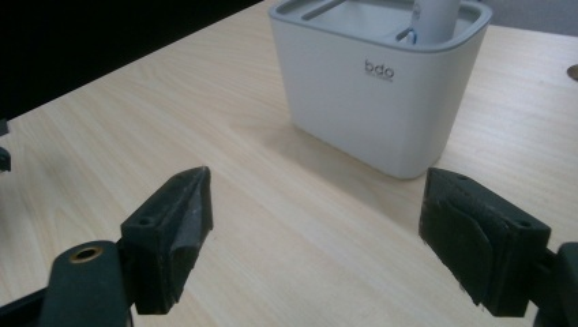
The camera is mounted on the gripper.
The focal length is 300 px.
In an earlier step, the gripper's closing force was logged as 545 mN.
<question>Which is at less depth: the spot at pixel (83, 239) or the spot at pixel (147, 284)?</question>
<answer>the spot at pixel (147, 284)</answer>
<question>Checking: how far is the spot at pixel (499, 183) from my camera right now?</question>
<answer>around 9 inches</answer>
<question>Tell me how far into the scene the white caddy located at (371, 96) sits, measured from the camera.</question>
<answer>around 8 inches</answer>
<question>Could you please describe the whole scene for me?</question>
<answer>A white container with a grey rim and the letters "bdo" on its side stands on a light wood-grain surface, with a pale cylindrical object inside it. Two black gripper jaws reach in from the bottom left and bottom right, with nothing held between them. The upper left corner is very dark, and part of a small dark object shows at the left edge.</answer>
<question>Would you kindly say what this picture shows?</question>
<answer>The picture shows a white container marked "bdo" on a light wooden surface, with a robot gripper's two dark jaws in the foreground.</answer>
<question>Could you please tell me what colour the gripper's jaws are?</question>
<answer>The gripper's jaws are black.</answer>
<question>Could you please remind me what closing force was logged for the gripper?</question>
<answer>The logged closing force was 545 mN.</answer>
<question>Depth-wise, the spot at pixel (45, 222) or the spot at pixel (56, 96): which comes first?</question>
<answer>the spot at pixel (45, 222)</answer>
